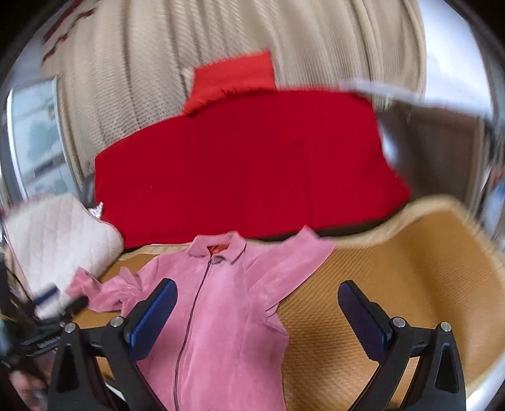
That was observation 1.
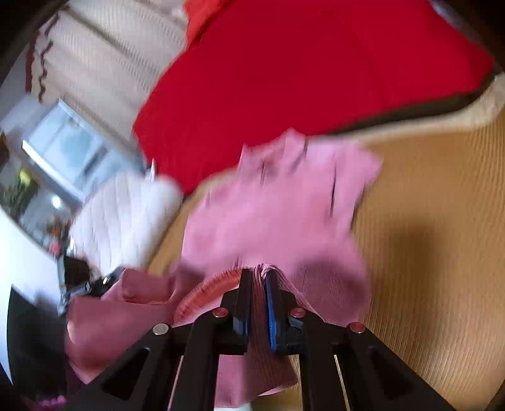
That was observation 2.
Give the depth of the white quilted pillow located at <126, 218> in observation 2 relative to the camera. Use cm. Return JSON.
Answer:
{"answer_cm": 73.9}
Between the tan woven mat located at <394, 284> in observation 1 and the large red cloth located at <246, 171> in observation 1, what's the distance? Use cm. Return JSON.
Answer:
{"answer_cm": 52.6}
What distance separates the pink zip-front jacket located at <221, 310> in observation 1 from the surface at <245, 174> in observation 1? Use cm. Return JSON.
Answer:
{"answer_cm": 42.0}
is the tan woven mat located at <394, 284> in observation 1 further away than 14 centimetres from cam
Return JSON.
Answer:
{"answer": true}
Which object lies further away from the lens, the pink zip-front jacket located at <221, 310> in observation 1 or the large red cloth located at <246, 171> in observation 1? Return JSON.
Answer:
{"answer": "large red cloth"}
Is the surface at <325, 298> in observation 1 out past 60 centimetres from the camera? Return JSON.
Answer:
{"answer": false}
